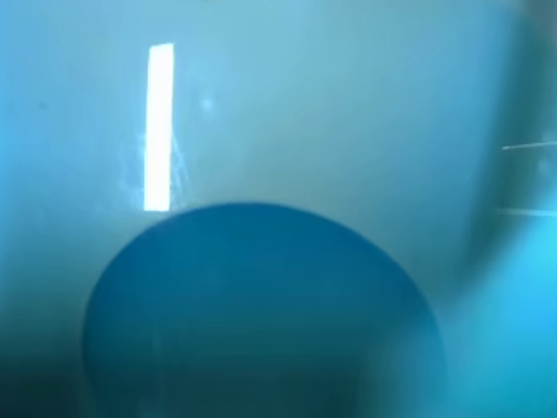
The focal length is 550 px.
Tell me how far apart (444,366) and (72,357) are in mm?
42

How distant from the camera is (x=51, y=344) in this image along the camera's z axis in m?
0.07

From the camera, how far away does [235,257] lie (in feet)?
0.20

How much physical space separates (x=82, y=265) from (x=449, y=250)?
0.04 m

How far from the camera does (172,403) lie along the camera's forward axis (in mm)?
65

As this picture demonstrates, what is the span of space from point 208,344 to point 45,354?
0.73 inches

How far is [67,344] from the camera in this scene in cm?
6.5

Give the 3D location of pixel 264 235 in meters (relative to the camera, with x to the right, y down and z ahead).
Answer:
(-0.001, 0.003, 0.062)

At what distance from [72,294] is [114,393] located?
12 mm

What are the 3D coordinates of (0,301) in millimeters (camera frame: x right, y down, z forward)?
(-30, 10, 65)

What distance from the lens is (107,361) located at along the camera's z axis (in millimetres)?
65

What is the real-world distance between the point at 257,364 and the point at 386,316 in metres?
0.02

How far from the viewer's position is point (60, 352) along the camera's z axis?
66 millimetres

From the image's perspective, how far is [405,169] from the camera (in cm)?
5.9

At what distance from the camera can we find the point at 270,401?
0.210ft

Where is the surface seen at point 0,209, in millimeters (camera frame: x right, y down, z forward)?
(-29, 0, 63)

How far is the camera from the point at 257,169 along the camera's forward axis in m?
0.06
